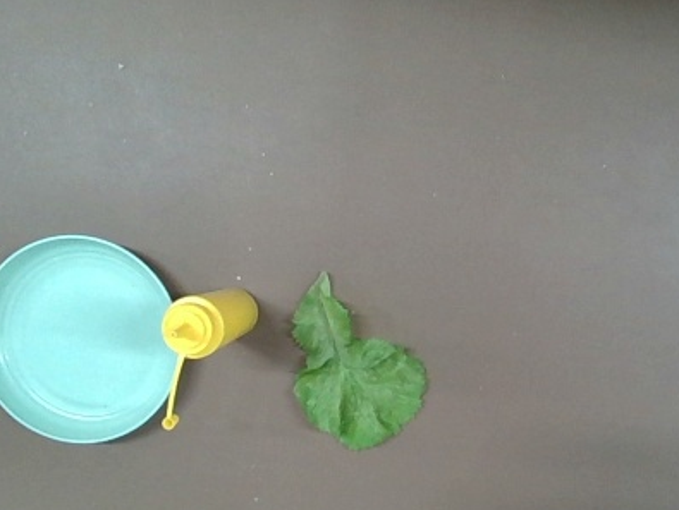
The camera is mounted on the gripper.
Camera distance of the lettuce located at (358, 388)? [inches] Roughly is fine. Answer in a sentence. From the lens, the lettuce located at (358, 388) is about 25 inches away.
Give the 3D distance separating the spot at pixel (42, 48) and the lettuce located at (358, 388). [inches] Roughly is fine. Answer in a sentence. The spot at pixel (42, 48) and the lettuce located at (358, 388) are 17 inches apart.
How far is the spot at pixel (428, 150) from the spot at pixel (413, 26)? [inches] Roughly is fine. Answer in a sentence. In the real scene, the spot at pixel (428, 150) and the spot at pixel (413, 26) are separated by 4 inches, point to point.
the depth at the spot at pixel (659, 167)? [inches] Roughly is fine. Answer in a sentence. The picture puts the spot at pixel (659, 167) at a depth of 24 inches.
